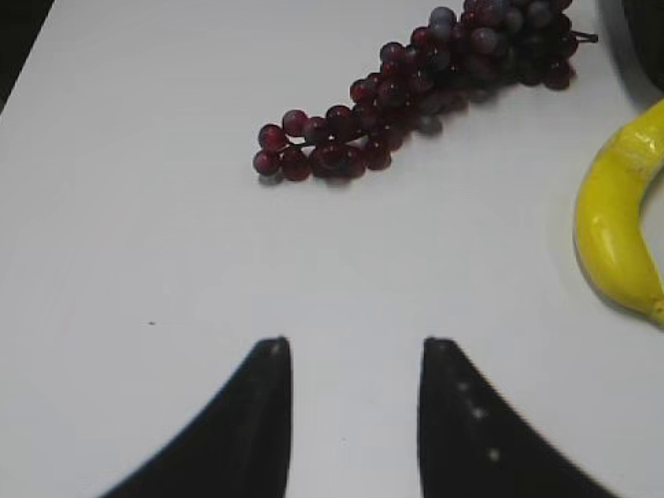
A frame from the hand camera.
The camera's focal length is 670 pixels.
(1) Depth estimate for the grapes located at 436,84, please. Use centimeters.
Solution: 42.5
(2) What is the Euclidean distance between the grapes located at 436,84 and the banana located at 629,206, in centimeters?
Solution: 14.1
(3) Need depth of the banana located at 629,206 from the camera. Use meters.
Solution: 0.353
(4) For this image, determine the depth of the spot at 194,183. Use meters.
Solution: 0.432
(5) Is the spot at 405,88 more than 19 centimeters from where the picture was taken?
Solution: Yes.
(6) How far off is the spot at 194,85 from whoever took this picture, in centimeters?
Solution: 48.6
